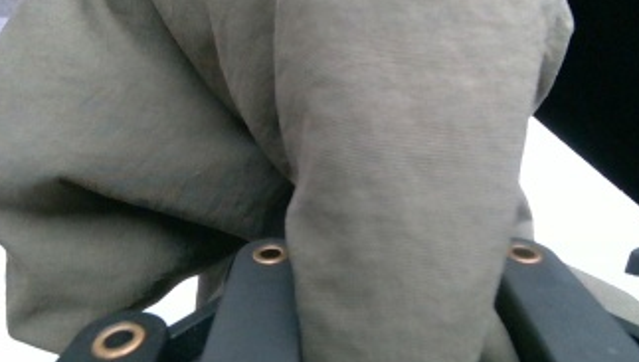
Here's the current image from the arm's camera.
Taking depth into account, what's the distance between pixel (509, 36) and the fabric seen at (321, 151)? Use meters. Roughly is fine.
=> 0.03 m
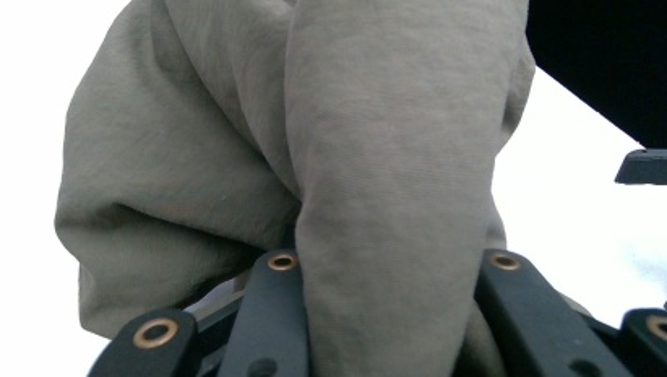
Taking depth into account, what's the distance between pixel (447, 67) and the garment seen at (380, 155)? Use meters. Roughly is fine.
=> 0.02 m
